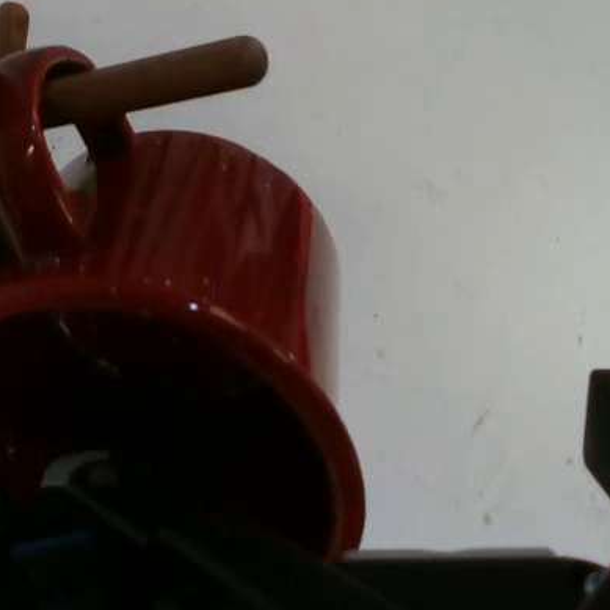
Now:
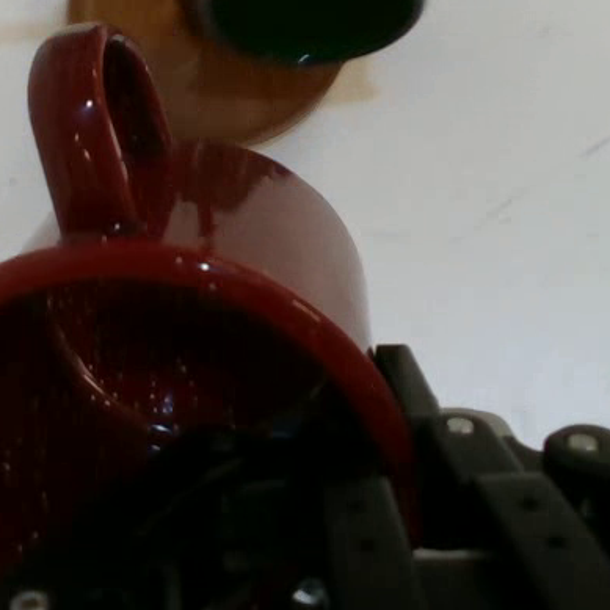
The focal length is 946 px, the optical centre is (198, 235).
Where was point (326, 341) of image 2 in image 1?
moved
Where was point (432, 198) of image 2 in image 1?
out of view
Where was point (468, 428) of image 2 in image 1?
on the gripper
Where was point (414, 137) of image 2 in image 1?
out of view
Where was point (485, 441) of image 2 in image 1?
on the gripper
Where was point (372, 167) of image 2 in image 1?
out of view
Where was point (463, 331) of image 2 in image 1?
out of view
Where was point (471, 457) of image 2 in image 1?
on the gripper
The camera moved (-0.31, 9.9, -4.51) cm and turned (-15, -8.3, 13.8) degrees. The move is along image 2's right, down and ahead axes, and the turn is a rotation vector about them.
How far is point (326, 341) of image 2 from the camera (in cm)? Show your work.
Match in image 1: it moved, so can't triangulate
Depth by eye ≈ 13.5 cm
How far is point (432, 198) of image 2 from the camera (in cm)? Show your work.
Match in image 1: out of view, so can't triangulate
Depth by eye ≈ 46.1 cm
